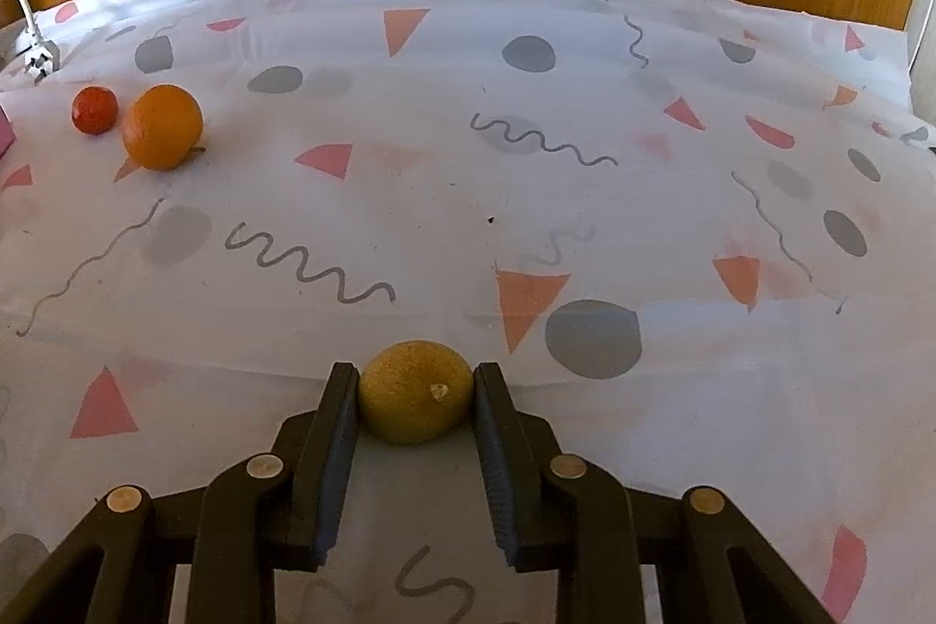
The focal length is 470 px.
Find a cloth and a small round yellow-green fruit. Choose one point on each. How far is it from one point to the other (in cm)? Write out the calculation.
Cloth: pixel (686, 209), depth ≈ 16.8 cm
Small round yellow-green fruit: pixel (414, 392), depth ≈ 10.7 cm
Difference in the image plane ≈ 12.1 cm
Depth difference = 16.8 - 10.7 = 6.1 cm
Distance = √(difference in the image plane² + depth difference²) = √(12.1² + 6.1²) = 13.6 cm
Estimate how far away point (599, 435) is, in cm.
11.1
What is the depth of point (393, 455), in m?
0.11
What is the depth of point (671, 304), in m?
0.14
